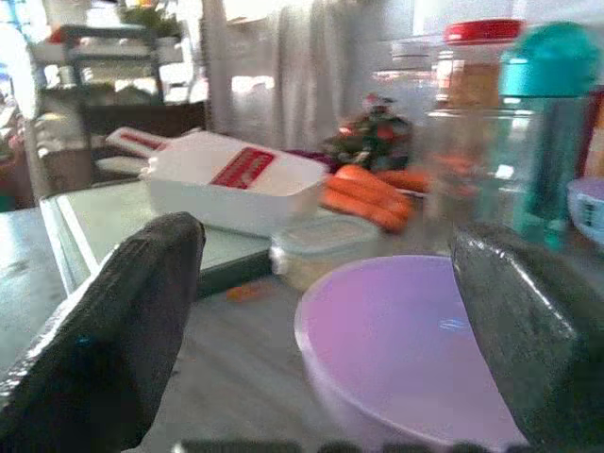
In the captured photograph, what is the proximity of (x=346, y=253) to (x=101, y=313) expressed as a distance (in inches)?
10.62

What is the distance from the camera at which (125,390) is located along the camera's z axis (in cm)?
6.1

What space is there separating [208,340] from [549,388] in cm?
24.5

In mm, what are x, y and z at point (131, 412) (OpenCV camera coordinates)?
(-28, 32, 63)

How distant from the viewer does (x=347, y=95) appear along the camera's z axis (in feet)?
2.945

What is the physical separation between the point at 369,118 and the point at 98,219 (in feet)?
1.472

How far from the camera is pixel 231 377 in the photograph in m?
0.238

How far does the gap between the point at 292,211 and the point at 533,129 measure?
212mm

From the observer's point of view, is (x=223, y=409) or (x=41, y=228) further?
(x=41, y=228)

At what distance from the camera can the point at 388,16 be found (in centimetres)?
76.8

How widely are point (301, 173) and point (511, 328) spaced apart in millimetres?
362

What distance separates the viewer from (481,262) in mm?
83

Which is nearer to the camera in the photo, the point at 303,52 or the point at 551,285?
the point at 551,285

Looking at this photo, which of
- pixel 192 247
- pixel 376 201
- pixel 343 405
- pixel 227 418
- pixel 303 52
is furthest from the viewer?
pixel 303 52

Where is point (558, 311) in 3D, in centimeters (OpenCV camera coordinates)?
(4.1, 1.4, 6.0)

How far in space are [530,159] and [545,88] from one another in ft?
0.250

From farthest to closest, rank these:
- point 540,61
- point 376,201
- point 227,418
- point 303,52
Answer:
point 303,52
point 376,201
point 540,61
point 227,418

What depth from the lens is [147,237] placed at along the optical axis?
75mm

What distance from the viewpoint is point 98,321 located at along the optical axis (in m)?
0.057

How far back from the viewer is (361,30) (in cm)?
82.6

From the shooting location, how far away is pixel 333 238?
333 mm

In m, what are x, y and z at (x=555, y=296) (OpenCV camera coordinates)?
(0.041, 0.012, 0.062)
